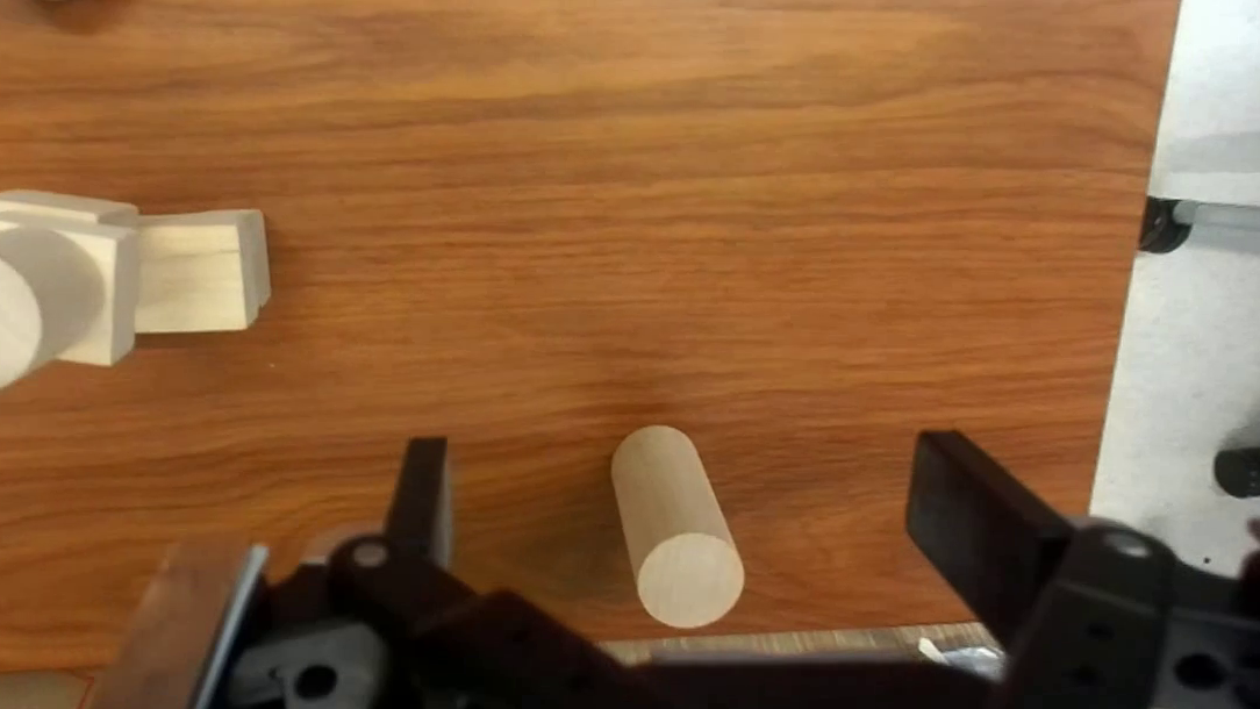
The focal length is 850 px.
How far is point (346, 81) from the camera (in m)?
0.262
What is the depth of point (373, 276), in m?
0.280
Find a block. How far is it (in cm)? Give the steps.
Pixel: (207, 274)
Endpoints: (203, 213), (203, 330)
Apparent span = 330 - 213 = 117 px
Actual span ~ 3.2 cm
Depth = focal length * actual span / apparent span = 850 * 3.2 / 117 = 23.2 cm
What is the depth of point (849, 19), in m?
0.266
